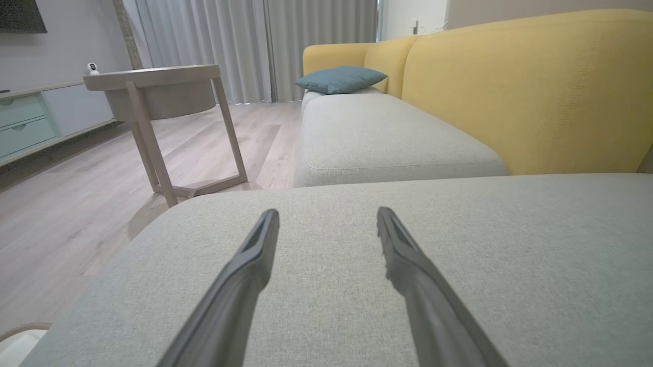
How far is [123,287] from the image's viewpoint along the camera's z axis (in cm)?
27.2

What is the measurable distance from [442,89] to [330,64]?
1861mm

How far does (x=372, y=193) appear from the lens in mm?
417

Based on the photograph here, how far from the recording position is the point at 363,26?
3217 mm

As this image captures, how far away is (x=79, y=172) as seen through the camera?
1.53 metres

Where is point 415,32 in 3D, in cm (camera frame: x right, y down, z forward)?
(73.4, -134.1, 202.3)

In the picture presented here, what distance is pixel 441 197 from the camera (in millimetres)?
392

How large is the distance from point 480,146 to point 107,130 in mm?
3273

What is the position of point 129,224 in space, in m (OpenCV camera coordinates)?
(-0.818, 0.126, 1.009)

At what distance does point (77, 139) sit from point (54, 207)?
1.48 meters

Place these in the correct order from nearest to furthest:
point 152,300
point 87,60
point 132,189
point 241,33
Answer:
point 152,300
point 132,189
point 87,60
point 241,33

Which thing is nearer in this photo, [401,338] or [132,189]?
[401,338]

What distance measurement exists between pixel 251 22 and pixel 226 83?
850 millimetres

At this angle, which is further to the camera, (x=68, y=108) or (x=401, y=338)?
(x=68, y=108)

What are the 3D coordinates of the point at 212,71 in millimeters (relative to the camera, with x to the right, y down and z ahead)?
(-430, -464, 925)

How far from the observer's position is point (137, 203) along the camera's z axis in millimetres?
1164

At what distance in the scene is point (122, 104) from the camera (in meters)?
0.81

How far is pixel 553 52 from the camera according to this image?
0.54 m

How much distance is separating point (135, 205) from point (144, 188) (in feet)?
0.60

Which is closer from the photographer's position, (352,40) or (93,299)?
(93,299)

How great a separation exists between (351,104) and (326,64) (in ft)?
5.65

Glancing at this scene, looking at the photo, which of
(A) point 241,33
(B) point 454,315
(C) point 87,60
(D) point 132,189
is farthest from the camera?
(A) point 241,33

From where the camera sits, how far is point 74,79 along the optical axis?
6.890 feet
